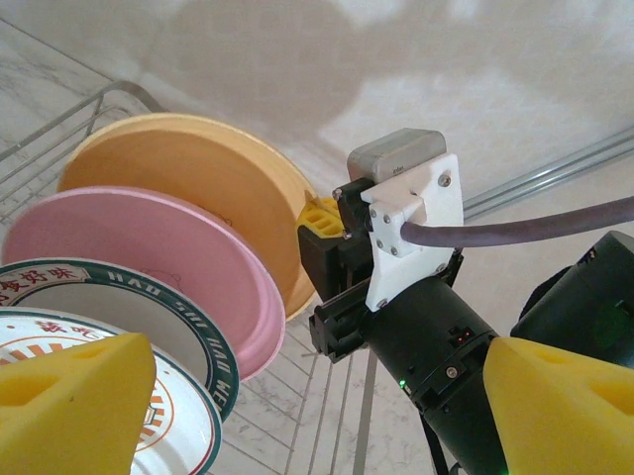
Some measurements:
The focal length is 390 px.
**Need the camera-distance difference: the spot at pixel <16, 314> minus the spot at pixel <553, 361>.
[a] 11 cm [b] 7 cm**
[a] 11 cm

**What is the distance between the camera and the pink round plate at <129, 246>?
[a] 13 cm [b] 6 cm [c] 26 cm**
[c] 26 cm

**Which has the larger distance to the camera, the spot at pixel <421, 119> or the spot at pixel <25, 248>?
[a] the spot at pixel <421, 119> [b] the spot at pixel <25, 248>**
[a] the spot at pixel <421, 119>

